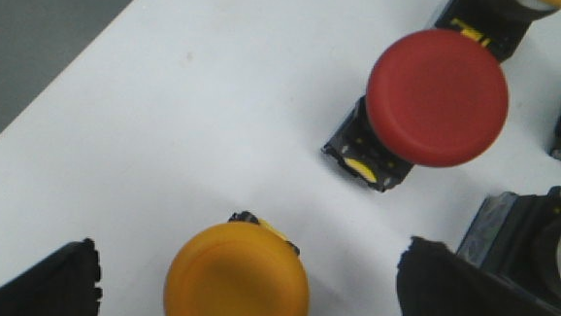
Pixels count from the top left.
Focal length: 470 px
How much jaw opening does the red button at column 437, row 87 require?
A: 0.9 cm B: 7.8 cm C: 1.8 cm D: 3.8 cm
-> D
Estimate depth: the yellow button at column 236, row 291.
A: 18.8 cm B: 43.3 cm C: 28.5 cm D: 12.3 cm
-> D
